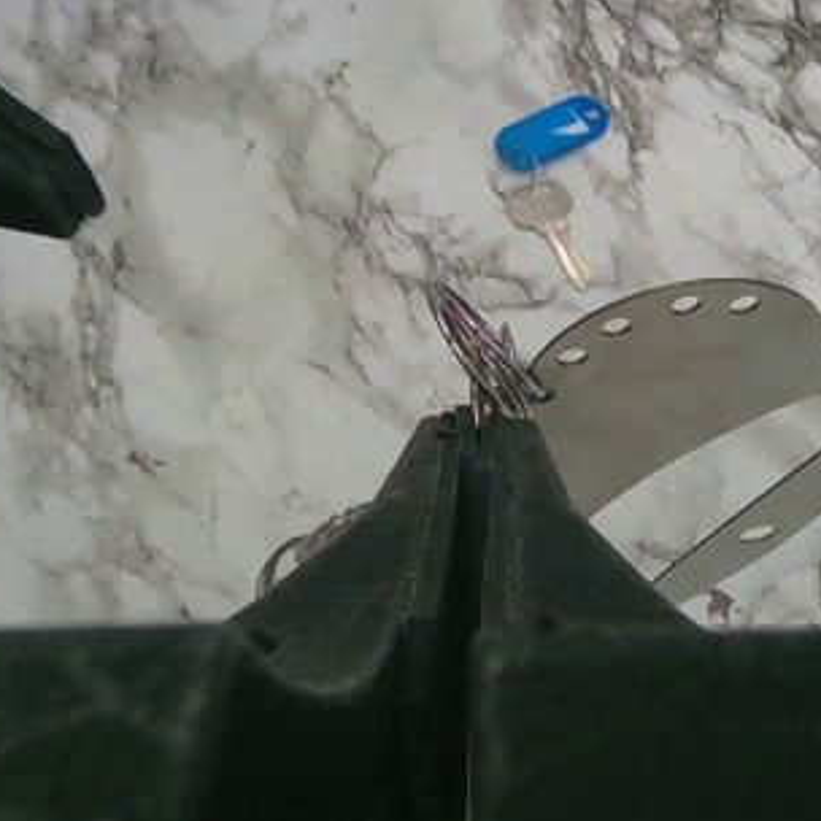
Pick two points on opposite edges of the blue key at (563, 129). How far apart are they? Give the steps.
Physical size ≈ 5.0 cm
Opposite edges: (498, 158), (609, 109)
Size in the image = √((609 − 498)² + (158 − 109)²) = 121 px
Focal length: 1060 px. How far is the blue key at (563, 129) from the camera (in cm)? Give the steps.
Distance = focal length × physical size ÷ size in the image = 1060 × 5.0 ÷ 121 = 43.8 cm
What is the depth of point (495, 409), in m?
0.150
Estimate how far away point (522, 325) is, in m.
0.380
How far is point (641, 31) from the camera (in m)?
0.446
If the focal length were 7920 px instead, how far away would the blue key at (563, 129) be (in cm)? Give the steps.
Distance = focal length × physical size ÷ size in the image = 7920 × 5.0 ÷ 121 = 327.3 cm
